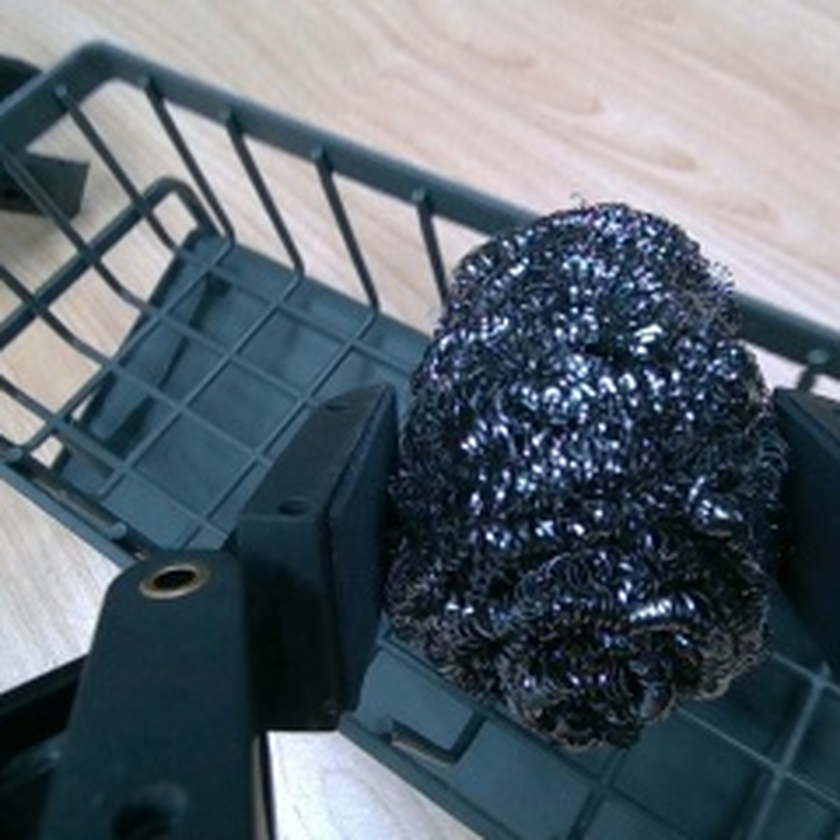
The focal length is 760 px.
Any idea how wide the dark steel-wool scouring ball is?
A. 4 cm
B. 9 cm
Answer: A. 4 cm
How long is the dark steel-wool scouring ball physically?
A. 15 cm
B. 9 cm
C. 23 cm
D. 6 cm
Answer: D. 6 cm
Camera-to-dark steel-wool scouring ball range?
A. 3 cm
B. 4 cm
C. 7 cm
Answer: C. 7 cm
